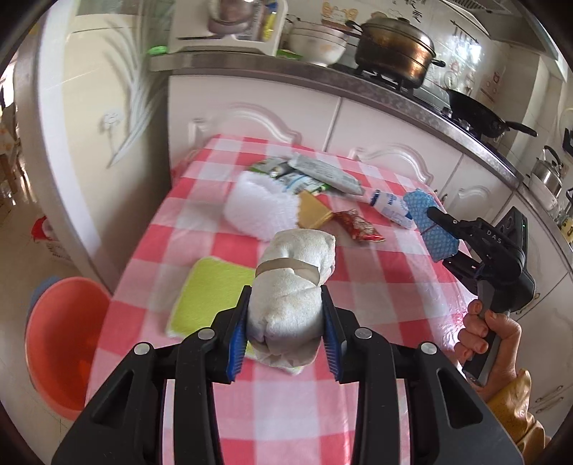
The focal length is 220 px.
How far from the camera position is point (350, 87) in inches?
14.70

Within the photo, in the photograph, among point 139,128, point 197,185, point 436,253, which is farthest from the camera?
point 139,128

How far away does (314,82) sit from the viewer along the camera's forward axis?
37.3 cm

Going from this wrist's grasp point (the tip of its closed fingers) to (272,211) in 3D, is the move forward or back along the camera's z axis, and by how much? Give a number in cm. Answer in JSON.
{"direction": "forward", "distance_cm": 11.4}

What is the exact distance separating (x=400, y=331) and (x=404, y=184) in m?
0.402

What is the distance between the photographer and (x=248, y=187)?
0.241 metres

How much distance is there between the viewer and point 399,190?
46.3cm

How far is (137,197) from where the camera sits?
0.525m

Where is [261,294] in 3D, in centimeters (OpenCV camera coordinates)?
(-1.3, 2.8, 10.1)

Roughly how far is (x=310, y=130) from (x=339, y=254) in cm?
33.3

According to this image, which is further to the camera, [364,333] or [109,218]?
[109,218]

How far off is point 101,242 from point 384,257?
54.2 cm

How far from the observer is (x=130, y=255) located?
1.724 feet

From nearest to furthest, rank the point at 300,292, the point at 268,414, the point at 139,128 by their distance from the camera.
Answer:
the point at 300,292 < the point at 268,414 < the point at 139,128

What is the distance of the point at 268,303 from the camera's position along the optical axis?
95 millimetres

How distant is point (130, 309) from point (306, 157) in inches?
14.92

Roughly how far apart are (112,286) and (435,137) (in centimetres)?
91.4

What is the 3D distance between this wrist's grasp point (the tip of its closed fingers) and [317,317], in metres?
0.040

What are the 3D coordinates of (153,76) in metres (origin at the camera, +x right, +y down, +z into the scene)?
(-0.348, -0.415, 0.376)

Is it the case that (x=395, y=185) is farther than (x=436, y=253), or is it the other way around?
(x=395, y=185)

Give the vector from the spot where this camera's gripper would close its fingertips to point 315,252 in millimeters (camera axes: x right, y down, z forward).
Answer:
(17, -25, 3)

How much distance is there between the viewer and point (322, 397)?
0.160 meters

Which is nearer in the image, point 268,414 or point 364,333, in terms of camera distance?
point 364,333

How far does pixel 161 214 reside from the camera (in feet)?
0.872

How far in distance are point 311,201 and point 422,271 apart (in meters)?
0.206

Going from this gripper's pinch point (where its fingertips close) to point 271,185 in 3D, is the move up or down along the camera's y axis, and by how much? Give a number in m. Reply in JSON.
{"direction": "up", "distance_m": 0.096}

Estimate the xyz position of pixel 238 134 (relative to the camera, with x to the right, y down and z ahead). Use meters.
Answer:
(-0.119, -0.244, 0.476)
